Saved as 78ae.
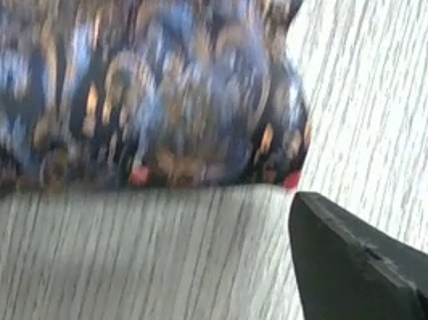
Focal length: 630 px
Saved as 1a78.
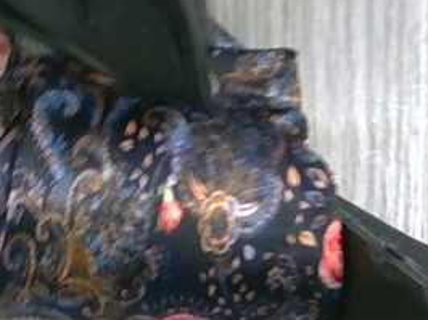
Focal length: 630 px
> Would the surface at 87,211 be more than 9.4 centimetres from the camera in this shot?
Yes.
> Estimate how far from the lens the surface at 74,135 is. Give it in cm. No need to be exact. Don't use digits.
Thirteen centimetres.
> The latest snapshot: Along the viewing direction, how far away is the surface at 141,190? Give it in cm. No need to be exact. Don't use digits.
Twelve centimetres.
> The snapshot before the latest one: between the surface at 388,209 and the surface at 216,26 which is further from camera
The surface at 388,209.
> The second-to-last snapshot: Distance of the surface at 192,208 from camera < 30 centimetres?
Yes.
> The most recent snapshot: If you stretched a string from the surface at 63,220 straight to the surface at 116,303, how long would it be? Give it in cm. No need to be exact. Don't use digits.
Two centimetres.
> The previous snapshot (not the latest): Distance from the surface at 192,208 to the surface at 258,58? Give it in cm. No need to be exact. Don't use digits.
Five centimetres.
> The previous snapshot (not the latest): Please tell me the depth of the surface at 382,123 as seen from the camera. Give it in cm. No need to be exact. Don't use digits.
Eighteen centimetres.
